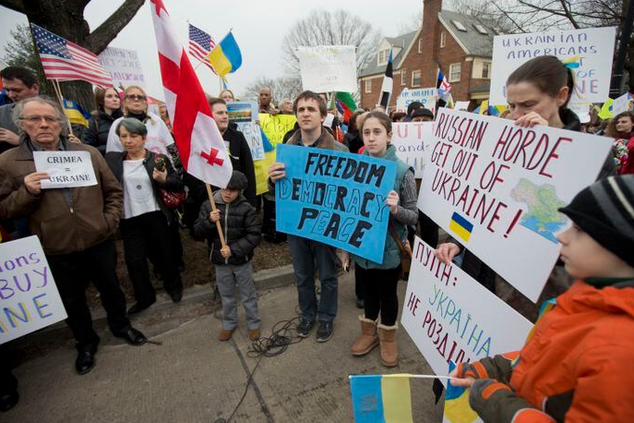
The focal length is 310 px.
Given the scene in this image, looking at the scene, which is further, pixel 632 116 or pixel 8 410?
pixel 632 116

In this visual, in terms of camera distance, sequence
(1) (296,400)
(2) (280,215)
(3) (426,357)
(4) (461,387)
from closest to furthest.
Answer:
(4) (461,387), (3) (426,357), (1) (296,400), (2) (280,215)

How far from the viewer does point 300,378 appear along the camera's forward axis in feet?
8.68

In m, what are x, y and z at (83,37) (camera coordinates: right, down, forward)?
(-4.01, -2.99, 5.44)

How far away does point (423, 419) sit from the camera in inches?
87.7

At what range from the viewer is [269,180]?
2.93 m

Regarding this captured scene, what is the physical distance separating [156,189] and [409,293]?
275 centimetres

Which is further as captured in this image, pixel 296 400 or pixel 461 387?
pixel 296 400

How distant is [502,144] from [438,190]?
1.72 ft

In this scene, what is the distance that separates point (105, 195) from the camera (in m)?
2.96

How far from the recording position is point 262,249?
4878mm

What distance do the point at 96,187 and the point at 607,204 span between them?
133 inches

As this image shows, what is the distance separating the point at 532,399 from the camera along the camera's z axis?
0.99 meters

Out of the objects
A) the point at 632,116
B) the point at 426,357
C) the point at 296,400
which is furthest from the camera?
the point at 632,116

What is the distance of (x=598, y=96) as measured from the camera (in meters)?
3.39

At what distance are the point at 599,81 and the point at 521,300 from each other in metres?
3.15

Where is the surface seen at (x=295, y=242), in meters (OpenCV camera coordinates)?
(-0.20, 0.30, 3.01)

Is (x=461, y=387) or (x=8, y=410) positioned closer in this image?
(x=461, y=387)

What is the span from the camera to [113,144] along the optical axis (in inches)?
143

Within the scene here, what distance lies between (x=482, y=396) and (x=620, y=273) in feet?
1.96

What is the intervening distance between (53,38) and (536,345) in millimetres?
5241

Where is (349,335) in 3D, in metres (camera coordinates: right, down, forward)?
(0.33, 1.25, 3.17)

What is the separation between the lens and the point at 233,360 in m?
2.88
